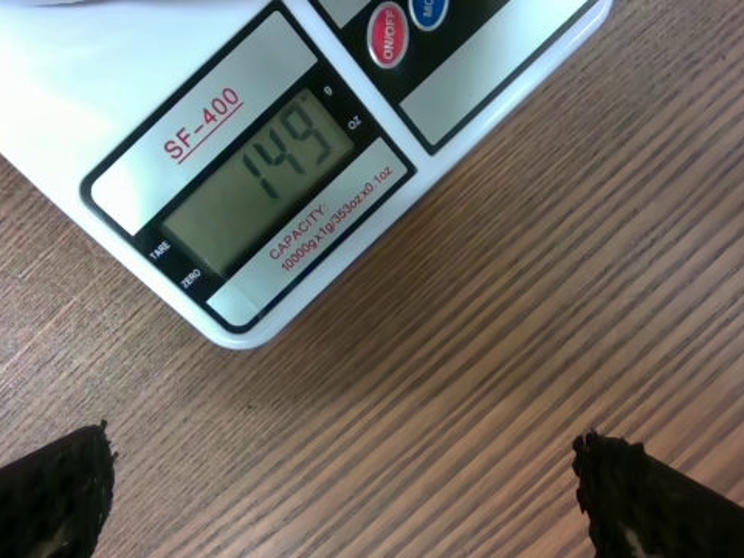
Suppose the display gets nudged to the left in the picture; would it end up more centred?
no
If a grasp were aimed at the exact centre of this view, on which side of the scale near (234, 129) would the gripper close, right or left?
right
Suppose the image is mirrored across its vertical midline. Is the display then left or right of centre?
right
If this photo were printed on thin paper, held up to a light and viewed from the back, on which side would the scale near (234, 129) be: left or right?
right
